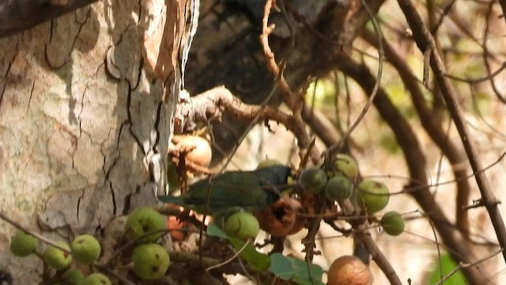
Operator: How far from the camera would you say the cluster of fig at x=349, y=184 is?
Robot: The cluster of fig at x=349, y=184 is at a depth of 115.9 centimeters.
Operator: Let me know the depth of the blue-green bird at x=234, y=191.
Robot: In camera coordinates, the blue-green bird at x=234, y=191 has a depth of 118.2 centimeters.
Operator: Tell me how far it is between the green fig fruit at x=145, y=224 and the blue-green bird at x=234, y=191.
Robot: A straight line from the green fig fruit at x=145, y=224 to the blue-green bird at x=234, y=191 would be 9.9 centimeters long.
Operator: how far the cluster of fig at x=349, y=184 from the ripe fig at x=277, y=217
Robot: Between the cluster of fig at x=349, y=184 and the ripe fig at x=277, y=217, the distance is 8.8 centimeters.
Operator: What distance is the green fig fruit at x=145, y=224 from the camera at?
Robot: The green fig fruit at x=145, y=224 lies at roughly 113.8 centimeters from the camera.
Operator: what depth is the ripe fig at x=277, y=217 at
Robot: The estimated depth of the ripe fig at x=277, y=217 from the camera is 120.3 centimeters.
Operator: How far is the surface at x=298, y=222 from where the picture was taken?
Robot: In camera coordinates, the surface at x=298, y=222 has a depth of 120.7 centimeters.
